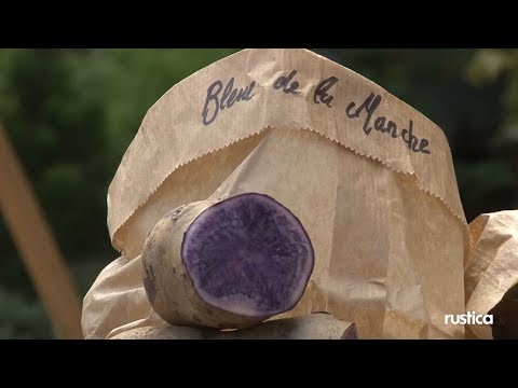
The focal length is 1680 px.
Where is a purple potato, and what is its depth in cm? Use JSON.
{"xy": [226, 262], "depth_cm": 68.3}
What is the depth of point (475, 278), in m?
0.774
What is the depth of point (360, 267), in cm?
72.7
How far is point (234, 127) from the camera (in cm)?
74.1
